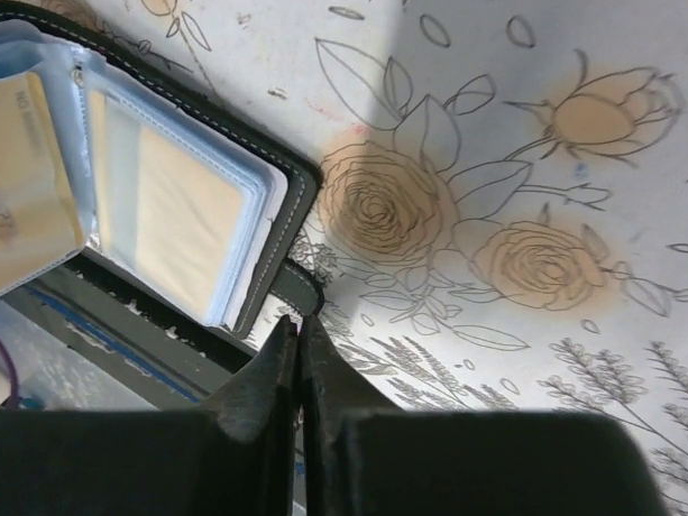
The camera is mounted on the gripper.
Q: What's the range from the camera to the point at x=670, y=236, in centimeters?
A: It's roughly 10.0 cm from the lens.
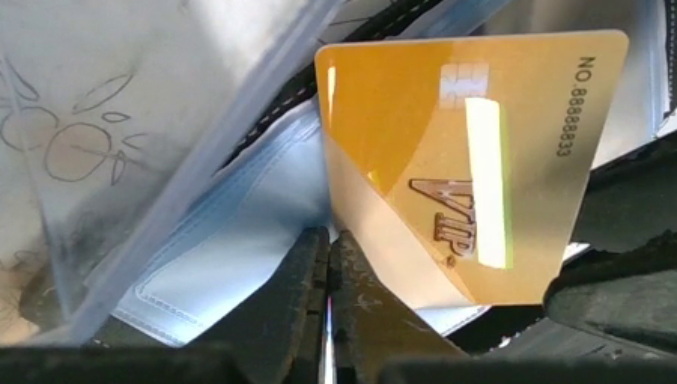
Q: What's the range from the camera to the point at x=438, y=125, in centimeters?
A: It's roughly 13.1 cm from the lens.
